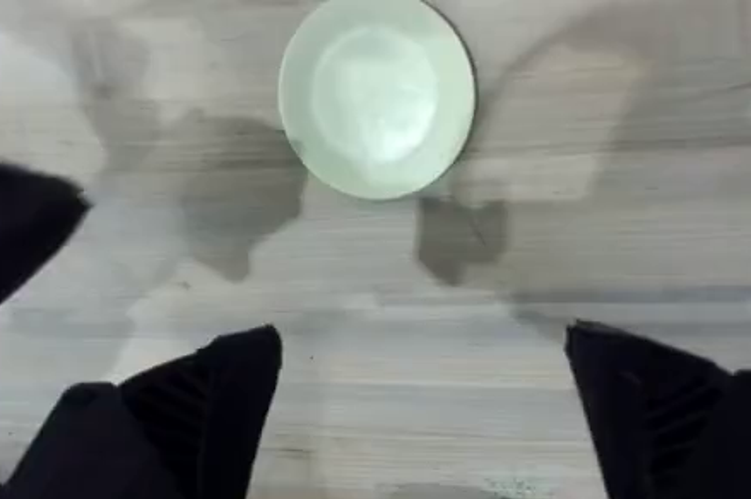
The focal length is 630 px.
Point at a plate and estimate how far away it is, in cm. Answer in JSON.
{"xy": [375, 74], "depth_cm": 35.5}
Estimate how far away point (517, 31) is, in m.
0.34
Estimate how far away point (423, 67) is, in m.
0.35
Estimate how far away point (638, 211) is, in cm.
35.6
